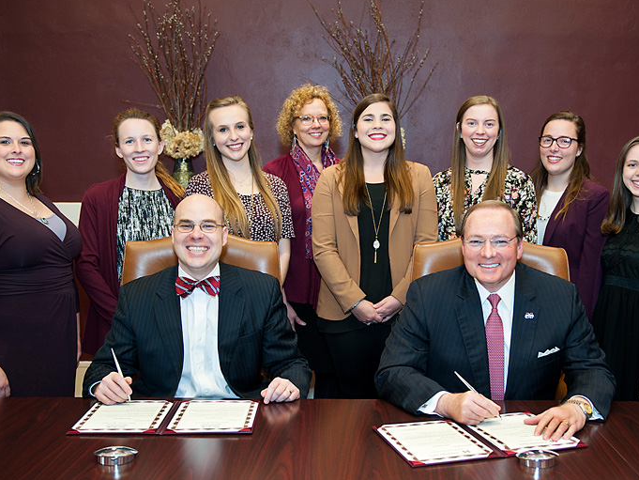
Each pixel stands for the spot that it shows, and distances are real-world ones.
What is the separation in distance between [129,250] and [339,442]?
4.22 feet

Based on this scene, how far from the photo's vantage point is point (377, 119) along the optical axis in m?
2.88

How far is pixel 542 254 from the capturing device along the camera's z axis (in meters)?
2.33

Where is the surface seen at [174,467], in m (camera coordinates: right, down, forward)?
(-0.33, 0.52, 1.38)

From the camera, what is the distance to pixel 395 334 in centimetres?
206

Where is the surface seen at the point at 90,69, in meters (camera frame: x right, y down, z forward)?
(-1.76, -1.31, 4.63)

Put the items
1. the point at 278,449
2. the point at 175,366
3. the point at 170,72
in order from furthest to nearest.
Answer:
the point at 170,72 > the point at 175,366 > the point at 278,449

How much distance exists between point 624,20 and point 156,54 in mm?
3535

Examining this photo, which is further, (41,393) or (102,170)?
(102,170)

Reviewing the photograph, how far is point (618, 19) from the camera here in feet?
14.9

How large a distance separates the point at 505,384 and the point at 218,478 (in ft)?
3.54

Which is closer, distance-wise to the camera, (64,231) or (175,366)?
(175,366)

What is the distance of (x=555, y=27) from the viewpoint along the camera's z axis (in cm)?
455

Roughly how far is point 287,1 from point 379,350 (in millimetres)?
2935

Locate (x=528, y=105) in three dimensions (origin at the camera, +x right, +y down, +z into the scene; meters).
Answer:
(1.60, -1.03, 4.64)

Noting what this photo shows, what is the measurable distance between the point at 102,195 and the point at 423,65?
272cm

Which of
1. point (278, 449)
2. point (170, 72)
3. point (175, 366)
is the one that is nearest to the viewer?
point (278, 449)

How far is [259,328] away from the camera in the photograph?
218cm

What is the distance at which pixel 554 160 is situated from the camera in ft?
10.4

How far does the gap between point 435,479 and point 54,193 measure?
168 inches

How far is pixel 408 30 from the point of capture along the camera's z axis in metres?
4.57

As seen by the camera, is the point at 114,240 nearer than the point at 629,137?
Yes

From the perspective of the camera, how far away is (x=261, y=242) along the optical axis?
248 centimetres
